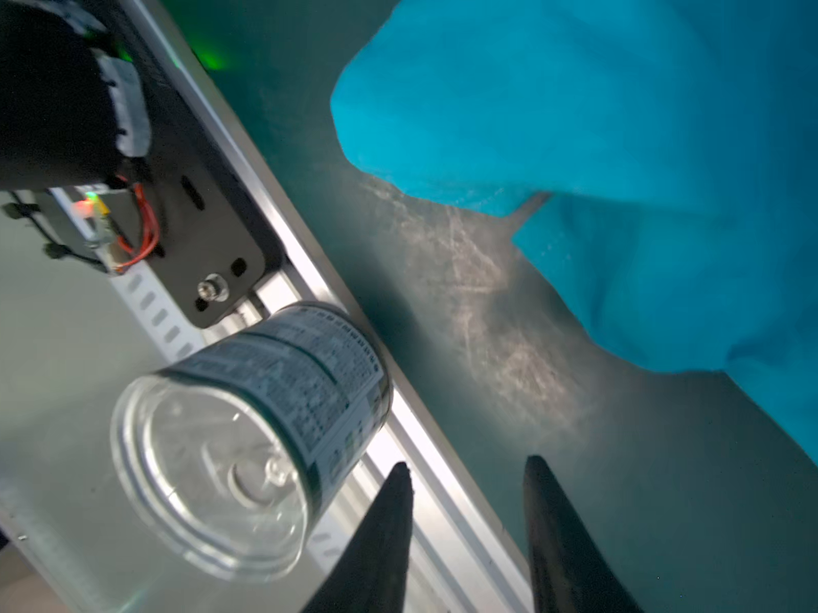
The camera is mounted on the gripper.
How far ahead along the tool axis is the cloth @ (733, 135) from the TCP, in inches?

1.5

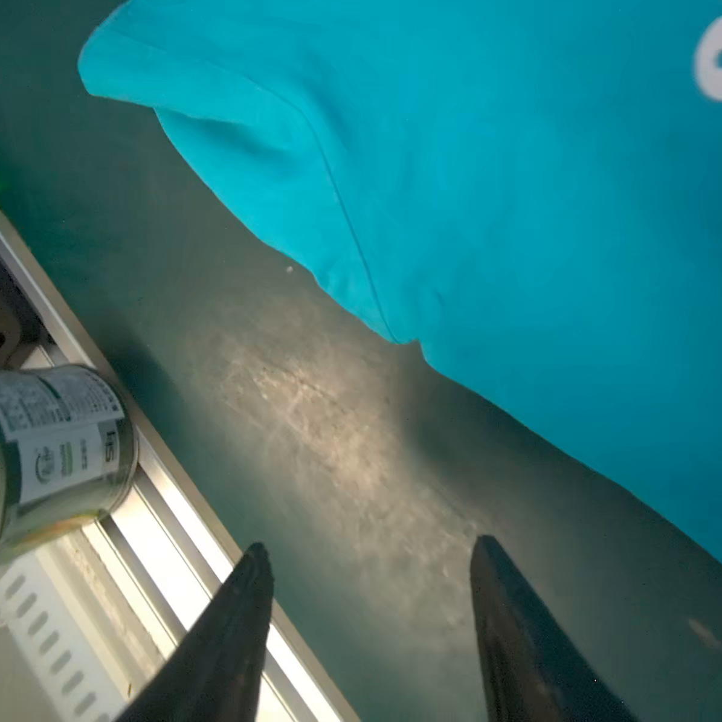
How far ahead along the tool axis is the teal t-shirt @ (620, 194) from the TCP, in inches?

3.4

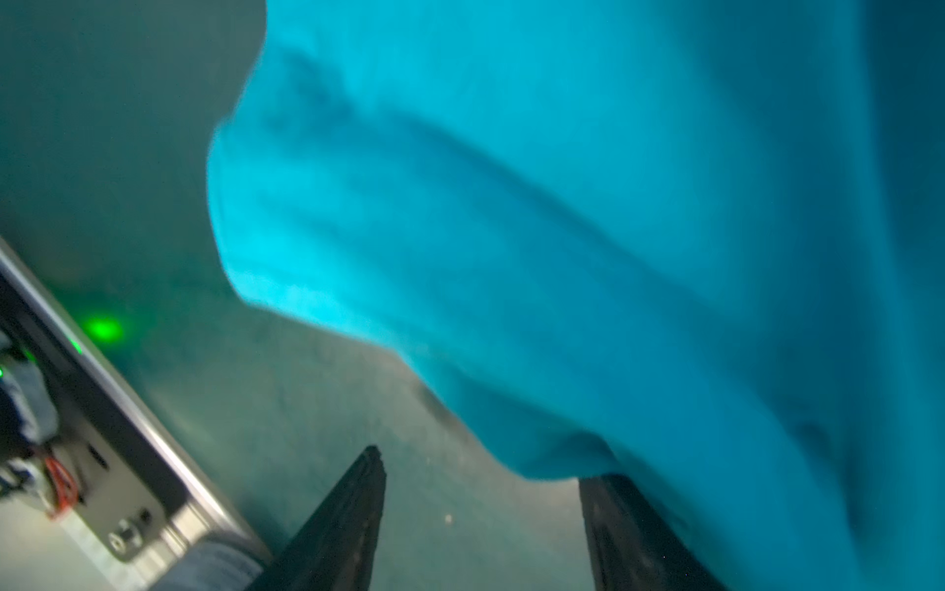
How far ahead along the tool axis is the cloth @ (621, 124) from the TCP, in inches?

1.0

